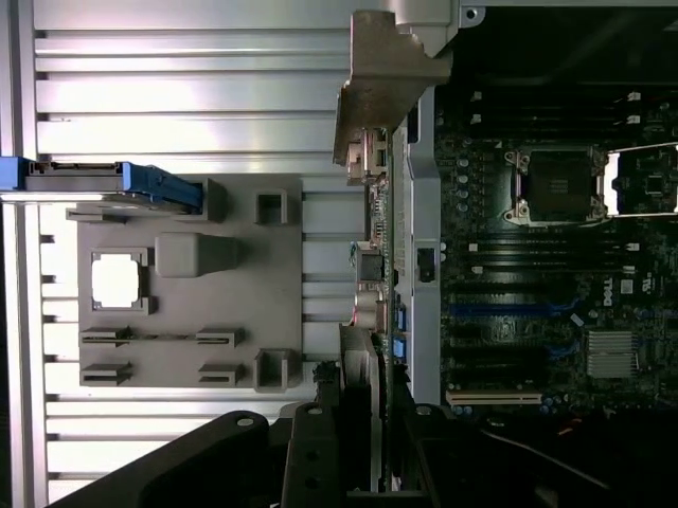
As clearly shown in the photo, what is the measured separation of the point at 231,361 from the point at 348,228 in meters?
0.173

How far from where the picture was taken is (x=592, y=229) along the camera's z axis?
388 mm

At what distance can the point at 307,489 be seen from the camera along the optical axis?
72mm

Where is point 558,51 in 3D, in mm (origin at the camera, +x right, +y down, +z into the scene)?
(170, -160, 317)

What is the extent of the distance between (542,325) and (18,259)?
0.516 metres

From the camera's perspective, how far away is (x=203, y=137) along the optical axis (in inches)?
15.99

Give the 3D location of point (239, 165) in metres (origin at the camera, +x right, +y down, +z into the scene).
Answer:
(-0.096, -0.091, 0.407)

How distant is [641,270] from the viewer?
0.392 metres

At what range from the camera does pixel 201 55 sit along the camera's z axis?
0.403 metres

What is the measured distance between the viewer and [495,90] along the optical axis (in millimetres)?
380

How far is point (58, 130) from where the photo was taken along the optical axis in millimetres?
408

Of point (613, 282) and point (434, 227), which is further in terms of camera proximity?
point (613, 282)

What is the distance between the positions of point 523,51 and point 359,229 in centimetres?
19.9

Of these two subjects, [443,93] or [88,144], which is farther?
[88,144]

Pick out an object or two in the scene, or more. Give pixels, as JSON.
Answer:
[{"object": "gpu", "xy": [373, 266]}]

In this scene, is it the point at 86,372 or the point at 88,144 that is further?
the point at 88,144

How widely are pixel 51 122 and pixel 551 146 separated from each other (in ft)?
1.589

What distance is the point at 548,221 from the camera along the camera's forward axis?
15.28 inches
